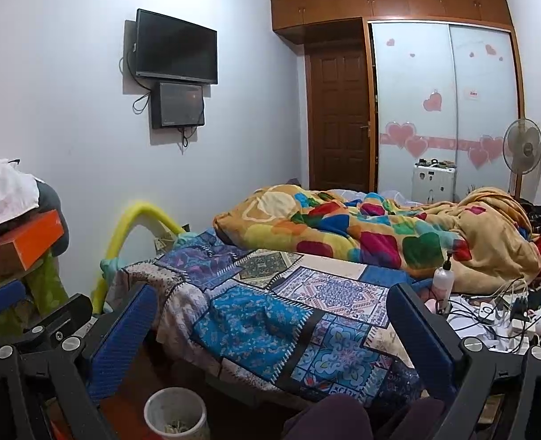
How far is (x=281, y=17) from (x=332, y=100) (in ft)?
3.839

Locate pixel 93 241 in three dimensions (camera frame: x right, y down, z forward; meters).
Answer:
(-0.933, 0.122, 1.227)

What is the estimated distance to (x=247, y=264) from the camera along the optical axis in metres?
0.904

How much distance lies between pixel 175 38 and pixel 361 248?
158.9 cm

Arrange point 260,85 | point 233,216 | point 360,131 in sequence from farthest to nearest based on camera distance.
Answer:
point 360,131 > point 260,85 > point 233,216

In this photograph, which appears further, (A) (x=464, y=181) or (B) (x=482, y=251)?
(A) (x=464, y=181)

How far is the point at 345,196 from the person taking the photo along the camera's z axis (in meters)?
1.616

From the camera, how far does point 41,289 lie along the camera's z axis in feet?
2.063

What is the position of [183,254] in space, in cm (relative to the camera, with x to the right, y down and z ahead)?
(-29.3, 11.9, 89.3)

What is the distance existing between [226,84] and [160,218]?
3.967 feet

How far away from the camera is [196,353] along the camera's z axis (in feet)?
2.129

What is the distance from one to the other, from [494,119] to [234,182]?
2.461m

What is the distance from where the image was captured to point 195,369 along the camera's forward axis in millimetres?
983

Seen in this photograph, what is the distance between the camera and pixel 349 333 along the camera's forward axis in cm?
54.9

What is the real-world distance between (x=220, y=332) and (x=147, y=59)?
4.698ft

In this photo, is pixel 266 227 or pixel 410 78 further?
pixel 410 78

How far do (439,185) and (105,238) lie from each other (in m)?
2.321

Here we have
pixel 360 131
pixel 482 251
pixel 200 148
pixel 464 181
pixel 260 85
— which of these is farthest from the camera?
pixel 360 131

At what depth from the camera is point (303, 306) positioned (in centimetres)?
66.2

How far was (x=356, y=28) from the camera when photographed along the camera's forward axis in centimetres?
227.1

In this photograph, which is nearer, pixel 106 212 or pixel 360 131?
pixel 106 212

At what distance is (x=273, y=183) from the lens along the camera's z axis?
2888 mm

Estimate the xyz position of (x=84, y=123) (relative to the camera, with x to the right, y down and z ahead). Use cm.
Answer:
(-93.7, -47.5, 108.7)
